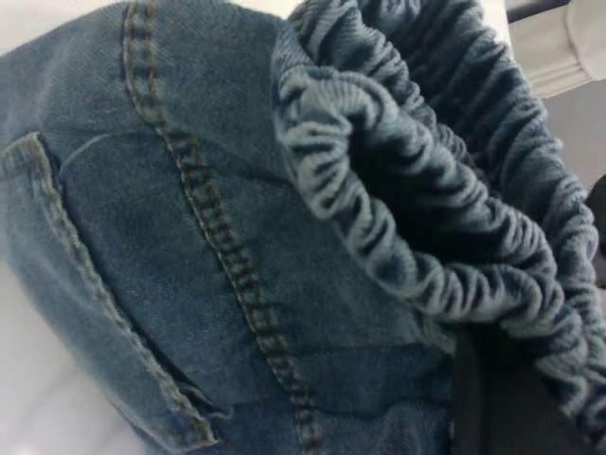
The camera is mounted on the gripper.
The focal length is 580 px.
What is the distance between the surface at (527, 430) and the surface at (487, 376), measured point to point (centimetres)? Answer in JSON.
=> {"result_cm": 1.7}
what depth is the surface at (487, 376) at
Use centimetres. Answer in JSON.
=> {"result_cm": 10.2}
Do you think the surface at (298, 337) or the surface at (19, 357) is closer to the camera? Answer in JSON.
=> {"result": "surface at (298, 337)"}
At what distance from the camera does the surface at (543, 359) appear (centimetres)? Answer in JSON.
=> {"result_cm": 11.4}
depth of the surface at (584, 366)
Use centimetres. Answer in JSON.
=> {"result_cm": 10.7}
Camera-to-surface at (527, 430) range (centimetres)? Answer in JSON.
=> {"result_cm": 8.6}
